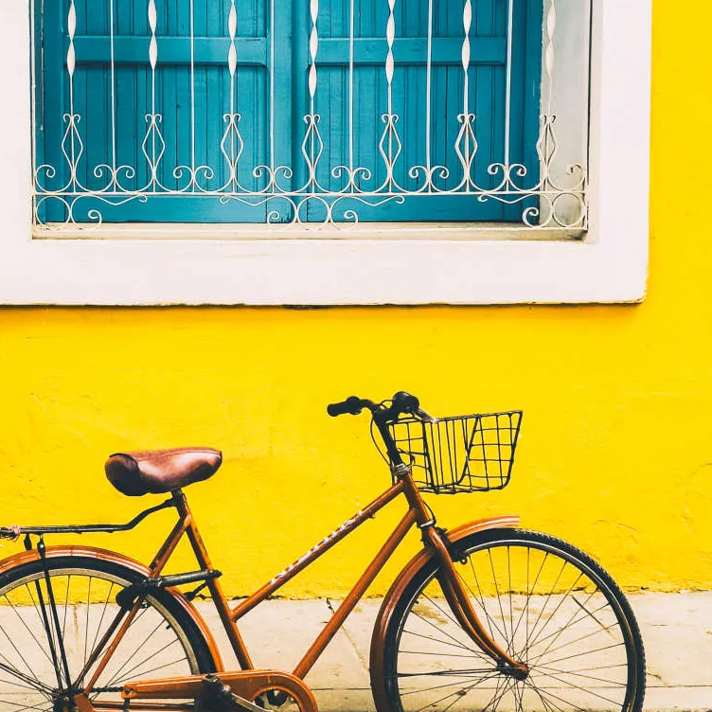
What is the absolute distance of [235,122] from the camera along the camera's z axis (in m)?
5.40

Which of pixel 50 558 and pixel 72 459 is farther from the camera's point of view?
pixel 72 459

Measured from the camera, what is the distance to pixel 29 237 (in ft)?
16.4

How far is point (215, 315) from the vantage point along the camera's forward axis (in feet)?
16.8

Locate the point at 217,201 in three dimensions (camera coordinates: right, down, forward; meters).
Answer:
(-0.51, -0.57, 5.41)

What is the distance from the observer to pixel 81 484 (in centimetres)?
508

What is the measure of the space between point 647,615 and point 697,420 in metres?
0.75

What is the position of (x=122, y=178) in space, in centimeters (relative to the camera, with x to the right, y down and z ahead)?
(-86, -65, 536)

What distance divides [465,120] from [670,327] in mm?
1066

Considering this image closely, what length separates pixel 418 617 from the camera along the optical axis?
4.87 meters

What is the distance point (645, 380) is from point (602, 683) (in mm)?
1357

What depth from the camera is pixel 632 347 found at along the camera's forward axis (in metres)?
5.31

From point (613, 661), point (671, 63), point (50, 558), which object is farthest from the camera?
point (671, 63)

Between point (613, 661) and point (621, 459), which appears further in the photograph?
point (621, 459)

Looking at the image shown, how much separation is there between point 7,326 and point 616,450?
2214 millimetres

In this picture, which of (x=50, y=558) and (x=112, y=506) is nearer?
(x=50, y=558)

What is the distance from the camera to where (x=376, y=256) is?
16.8 feet

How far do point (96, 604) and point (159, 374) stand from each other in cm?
115

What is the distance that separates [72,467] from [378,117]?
172 centimetres

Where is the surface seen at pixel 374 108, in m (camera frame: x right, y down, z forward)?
(0.07, -0.92, 5.48)

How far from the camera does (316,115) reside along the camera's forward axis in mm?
5411

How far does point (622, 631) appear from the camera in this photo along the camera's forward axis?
3949 millimetres

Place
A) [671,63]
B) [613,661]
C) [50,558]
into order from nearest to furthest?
[50,558] < [613,661] < [671,63]
